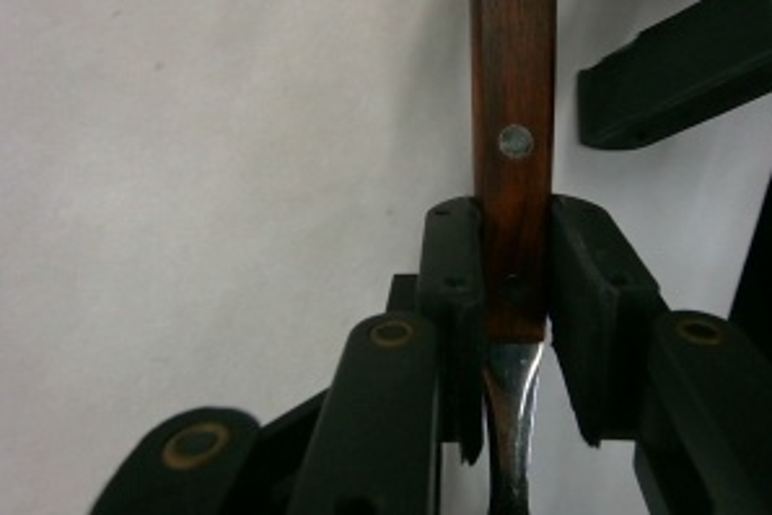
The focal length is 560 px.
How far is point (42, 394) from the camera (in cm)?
10.9
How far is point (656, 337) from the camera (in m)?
0.07
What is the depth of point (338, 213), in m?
0.12
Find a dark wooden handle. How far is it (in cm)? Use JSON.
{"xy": [506, 40], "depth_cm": 8.2}
